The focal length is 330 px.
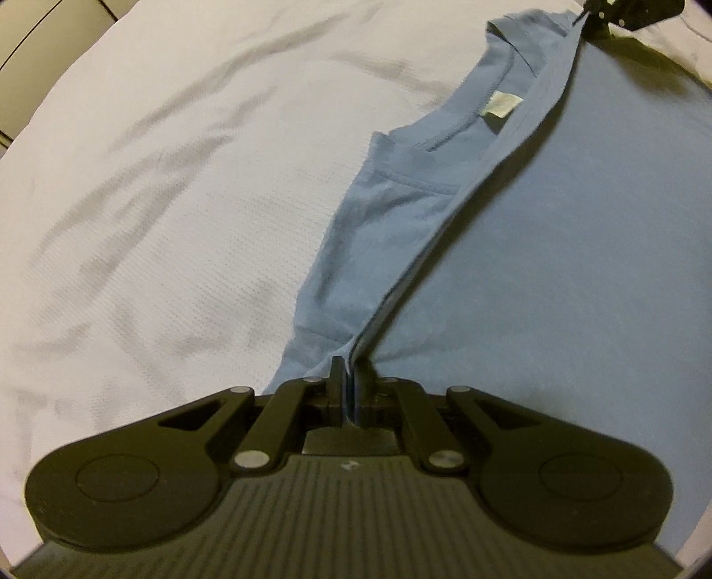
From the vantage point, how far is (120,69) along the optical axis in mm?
333

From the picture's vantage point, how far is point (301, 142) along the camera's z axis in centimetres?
21.9

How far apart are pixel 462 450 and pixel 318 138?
21.6 cm

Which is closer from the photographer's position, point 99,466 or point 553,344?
point 99,466

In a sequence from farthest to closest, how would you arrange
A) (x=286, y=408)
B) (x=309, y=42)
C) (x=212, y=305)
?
(x=309, y=42) > (x=212, y=305) > (x=286, y=408)

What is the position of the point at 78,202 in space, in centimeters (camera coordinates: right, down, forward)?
(-27.9, -9.2, 24.7)

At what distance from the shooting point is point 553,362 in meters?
0.15

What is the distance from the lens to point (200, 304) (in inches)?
7.84

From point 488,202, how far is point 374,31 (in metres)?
0.21

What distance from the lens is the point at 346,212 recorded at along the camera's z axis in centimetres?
18.8

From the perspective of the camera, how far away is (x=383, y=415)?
9.7 centimetres

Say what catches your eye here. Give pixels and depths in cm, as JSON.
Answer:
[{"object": "neckline", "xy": [450, 135], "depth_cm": 19.9}]

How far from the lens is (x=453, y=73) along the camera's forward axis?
0.21 m

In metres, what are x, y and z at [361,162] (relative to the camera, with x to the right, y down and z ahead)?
(0.007, -0.085, 0.206)

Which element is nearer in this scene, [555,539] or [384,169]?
[555,539]

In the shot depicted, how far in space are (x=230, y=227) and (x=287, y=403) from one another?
0.16 m

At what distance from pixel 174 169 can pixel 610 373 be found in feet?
1.10

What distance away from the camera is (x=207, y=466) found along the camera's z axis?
0.183 feet
